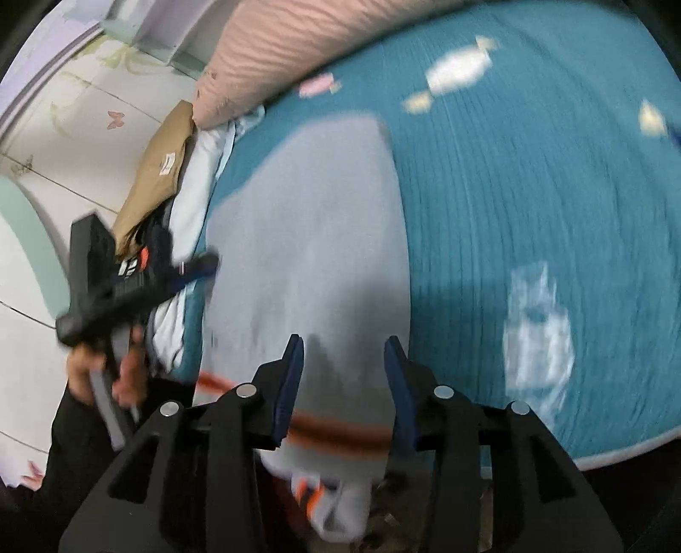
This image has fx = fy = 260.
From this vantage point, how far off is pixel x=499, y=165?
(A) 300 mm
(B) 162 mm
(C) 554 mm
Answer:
(B) 162 mm
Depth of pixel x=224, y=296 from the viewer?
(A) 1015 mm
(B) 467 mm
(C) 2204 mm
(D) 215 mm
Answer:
(D) 215 mm
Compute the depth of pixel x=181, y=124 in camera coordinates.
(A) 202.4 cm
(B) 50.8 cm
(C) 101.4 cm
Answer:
(B) 50.8 cm
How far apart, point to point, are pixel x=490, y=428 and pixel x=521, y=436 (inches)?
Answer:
0.4 in.
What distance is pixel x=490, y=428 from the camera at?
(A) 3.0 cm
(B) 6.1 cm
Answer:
(B) 6.1 cm
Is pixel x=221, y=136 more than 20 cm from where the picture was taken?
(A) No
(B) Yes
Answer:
(B) Yes
